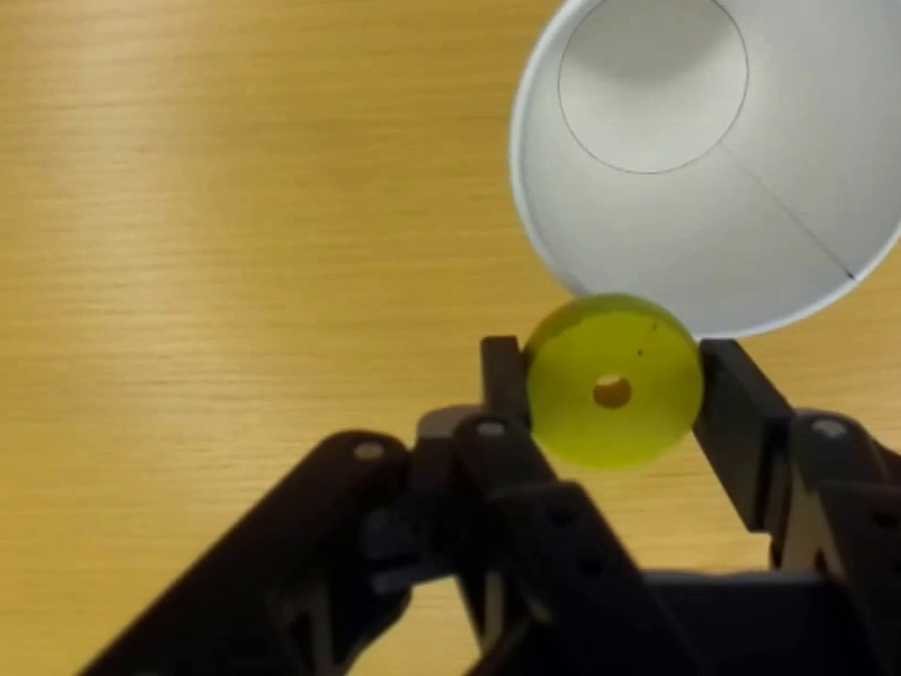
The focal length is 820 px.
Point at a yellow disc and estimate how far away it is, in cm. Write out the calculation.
Pixel: (611, 350)
Endpoints: (614, 295), (614, 467)
Apparent size = 467 - 295 = 172 px
Real size: about 3.5 cm
Distance from the camera = focal length * real size / apparent size = 820 * 3.5 / 172 = 16.7 cm
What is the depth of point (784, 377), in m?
0.306
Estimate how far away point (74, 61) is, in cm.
28.5
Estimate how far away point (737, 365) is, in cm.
15.2
